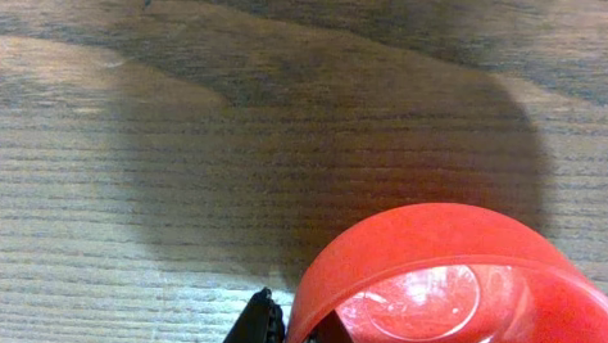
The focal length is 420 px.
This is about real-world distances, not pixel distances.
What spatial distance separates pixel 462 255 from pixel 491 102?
35mm

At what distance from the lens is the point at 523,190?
9.5 centimetres

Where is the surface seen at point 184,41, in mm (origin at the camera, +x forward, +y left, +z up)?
(86, 25, 27)

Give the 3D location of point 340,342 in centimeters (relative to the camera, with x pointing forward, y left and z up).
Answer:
(6.9, -0.6, -2.8)

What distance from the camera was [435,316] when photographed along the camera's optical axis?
97 mm

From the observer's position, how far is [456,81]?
8.7 cm

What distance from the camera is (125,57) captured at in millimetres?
88

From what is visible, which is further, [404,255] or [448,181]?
[448,181]

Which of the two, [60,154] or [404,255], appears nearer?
[404,255]

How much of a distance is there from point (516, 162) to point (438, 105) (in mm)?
22

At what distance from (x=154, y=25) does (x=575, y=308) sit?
10.2 cm

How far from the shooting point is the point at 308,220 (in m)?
0.099

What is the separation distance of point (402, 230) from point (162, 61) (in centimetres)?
6.0

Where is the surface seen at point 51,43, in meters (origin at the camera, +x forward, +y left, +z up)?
(0.087, 0.054, 0.027)

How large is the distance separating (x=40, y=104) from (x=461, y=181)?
0.096 metres

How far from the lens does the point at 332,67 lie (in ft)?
0.285

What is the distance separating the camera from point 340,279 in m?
0.075

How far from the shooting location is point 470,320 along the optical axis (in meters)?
0.097

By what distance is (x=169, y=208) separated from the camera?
99 millimetres

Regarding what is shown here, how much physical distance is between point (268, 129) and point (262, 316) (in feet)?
0.128

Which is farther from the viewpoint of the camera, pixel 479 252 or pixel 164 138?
pixel 164 138
